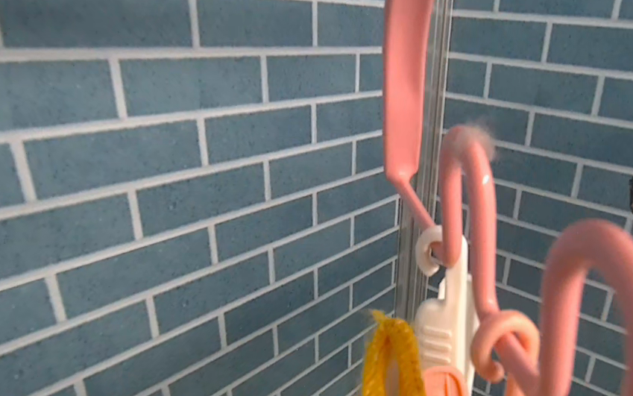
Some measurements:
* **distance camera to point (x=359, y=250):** 25 inches
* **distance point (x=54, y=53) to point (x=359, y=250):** 15 inches
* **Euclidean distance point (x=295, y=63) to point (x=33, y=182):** 9 inches
